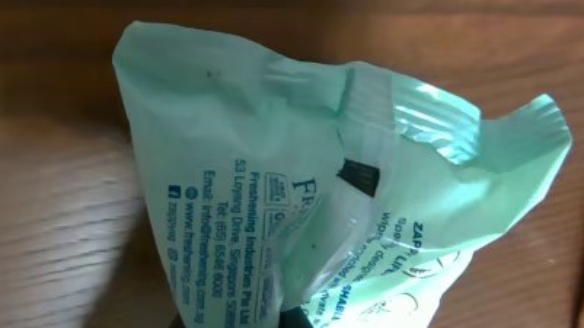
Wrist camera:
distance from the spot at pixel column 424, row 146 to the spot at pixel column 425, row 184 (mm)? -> 7 millimeters.
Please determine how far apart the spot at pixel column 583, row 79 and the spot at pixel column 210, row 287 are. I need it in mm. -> 166 millimeters.
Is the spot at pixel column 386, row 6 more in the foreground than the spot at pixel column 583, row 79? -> Yes.
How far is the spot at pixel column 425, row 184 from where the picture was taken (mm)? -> 84 millimeters.
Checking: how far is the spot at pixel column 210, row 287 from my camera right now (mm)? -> 64 millimeters.
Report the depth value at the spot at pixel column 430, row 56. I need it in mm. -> 154 millimeters.
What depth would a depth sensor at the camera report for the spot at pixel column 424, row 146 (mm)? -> 85 millimeters.
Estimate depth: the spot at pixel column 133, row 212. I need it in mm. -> 133 millimeters.
